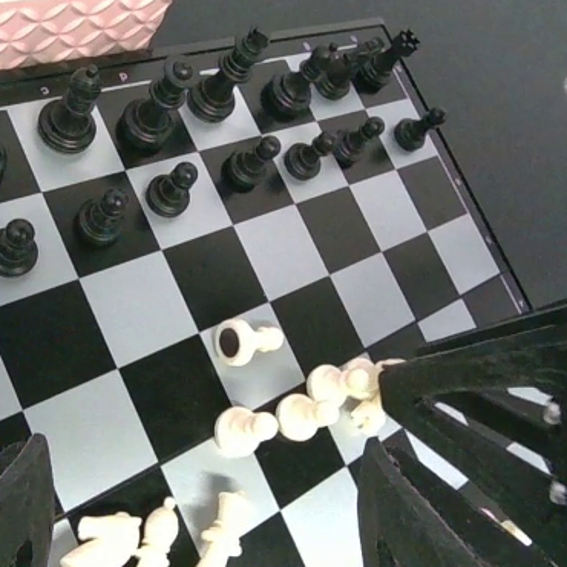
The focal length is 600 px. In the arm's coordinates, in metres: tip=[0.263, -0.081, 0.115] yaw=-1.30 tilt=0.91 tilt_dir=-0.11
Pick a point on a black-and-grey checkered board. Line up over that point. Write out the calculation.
Black-and-grey checkered board: at (371, 258)
Going straight down, the gripper lands at: (69, 488)
Error right in the picture ≈ 0.117 m
Error up in the picture ≈ 0.093 m
Picture right, in the arm's axes = (cos(yaw), sin(yaw)) = (cos(-1.30), sin(-1.30)) = (0.267, -0.964)
Picture up, in the arm's axes = (-sin(yaw), cos(yaw)) = (0.964, 0.267)
Move = error right · picture right + error up · picture up = 0.117 · (0.267, -0.964) + 0.093 · (0.964, 0.267) = (0.121, -0.088) m
New position = tip + move = (0.263, -0.081) + (0.121, -0.088) = (0.384, -0.169) m
Length of the move = √(0.121² + (-0.088)²) = 0.150 m
Lined up before moving (within 0.02 m)? 0.150 ≥ 0.02, so no
